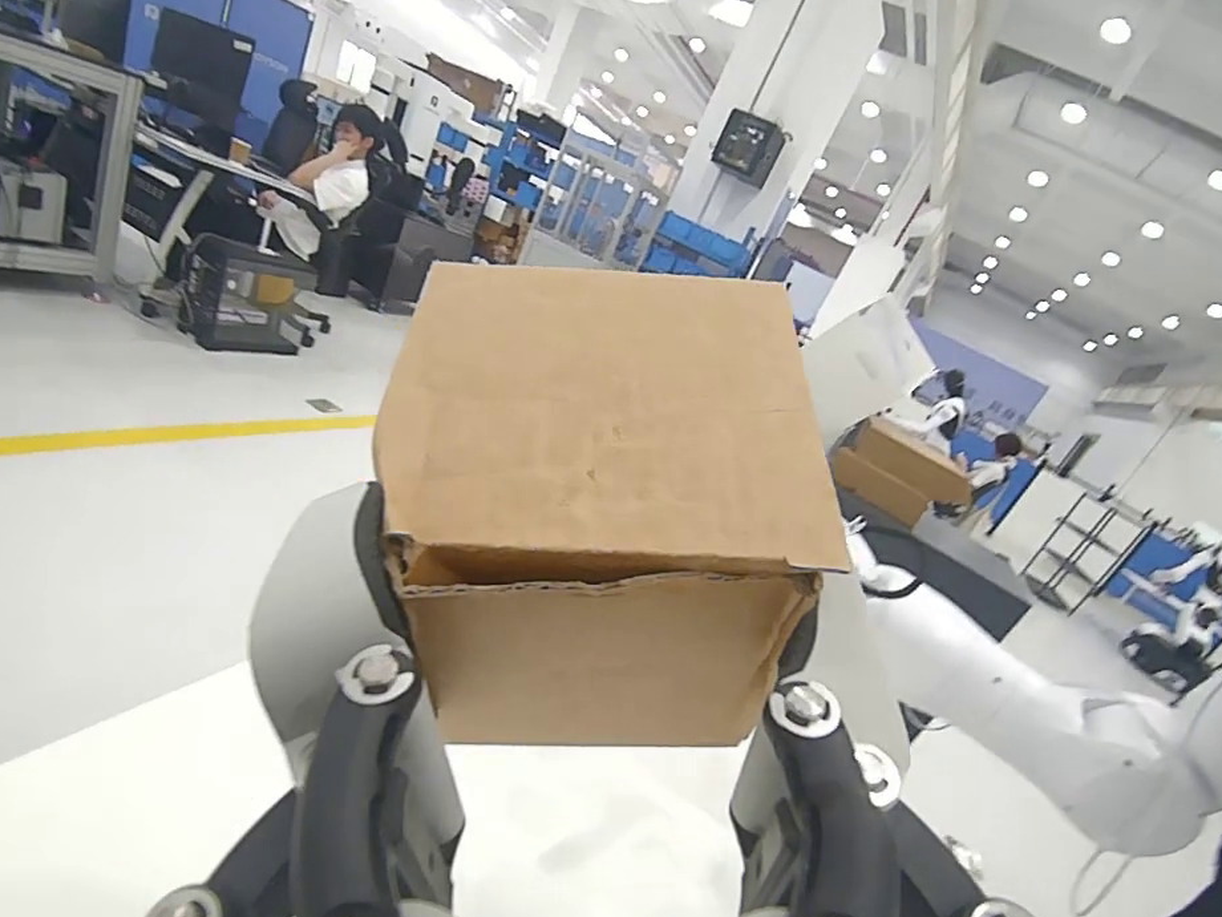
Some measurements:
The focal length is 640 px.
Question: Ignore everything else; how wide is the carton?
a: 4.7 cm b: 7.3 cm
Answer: b

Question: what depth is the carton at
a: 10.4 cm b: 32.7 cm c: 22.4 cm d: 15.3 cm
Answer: a

